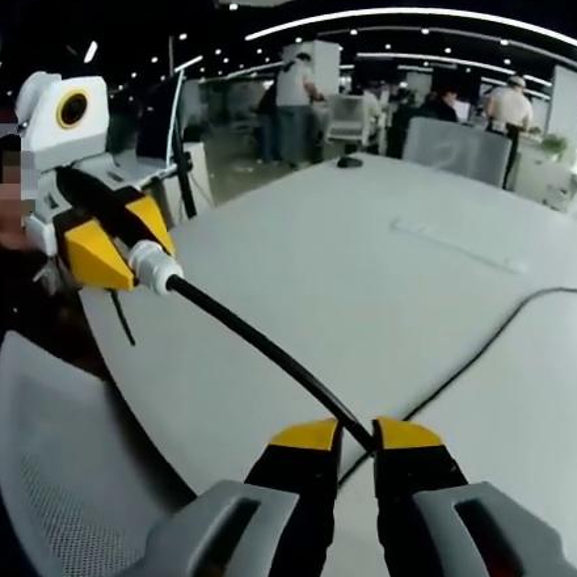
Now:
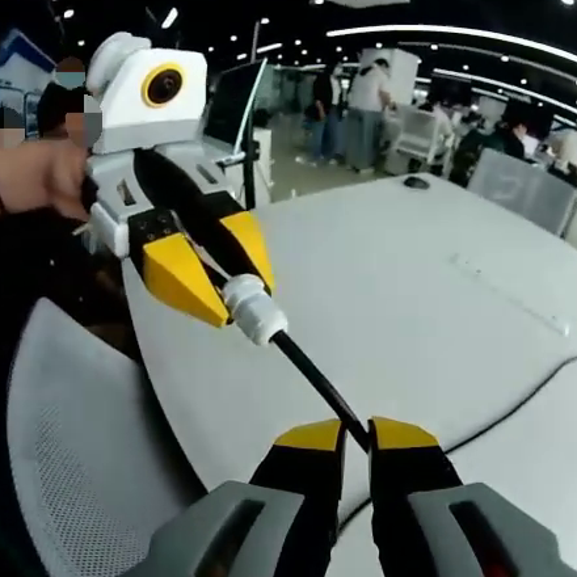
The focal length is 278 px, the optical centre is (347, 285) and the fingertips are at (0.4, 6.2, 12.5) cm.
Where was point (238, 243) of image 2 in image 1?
[140, 220]
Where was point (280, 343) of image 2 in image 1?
[187, 294]
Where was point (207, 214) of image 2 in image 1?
[116, 204]
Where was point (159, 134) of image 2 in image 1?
[74, 151]
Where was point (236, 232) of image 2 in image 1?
[138, 213]
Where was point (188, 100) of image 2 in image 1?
[94, 117]
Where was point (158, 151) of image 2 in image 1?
[75, 166]
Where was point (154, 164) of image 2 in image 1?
[71, 176]
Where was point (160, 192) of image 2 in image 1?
[78, 195]
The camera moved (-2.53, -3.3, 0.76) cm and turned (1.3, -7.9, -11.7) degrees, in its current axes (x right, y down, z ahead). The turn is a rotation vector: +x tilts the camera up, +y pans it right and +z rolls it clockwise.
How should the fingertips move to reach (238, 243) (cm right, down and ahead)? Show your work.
Match in image 1: (140, 220)
Lens distortion: too large to triangulate
Depth by eye ≈ 13.4 cm
Right of the camera ≈ -5.6 cm
Down from the camera ≈ -2.2 cm
Offset = (right, down, depth) - fingertips = (-5.6, -2.2, 13.4) - (0.4, 6.2, 12.5) = (-6.0, -8.4, 0.9) cm
If I closed now, would that point be between the fingertips? no
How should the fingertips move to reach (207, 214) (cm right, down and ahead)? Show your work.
Match in image 1: (116, 204)
Lens distortion: too large to triangulate
Depth by eye ≈ 13.5 cm
Right of the camera ≈ -7.7 cm
Down from the camera ≈ -3.9 cm
Offset = (right, down, depth) - fingertips = (-7.7, -3.9, 13.5) - (0.4, 6.2, 12.5) = (-8.1, -10.1, 1.0) cm
If I closed now, would that point be between the fingertips? no
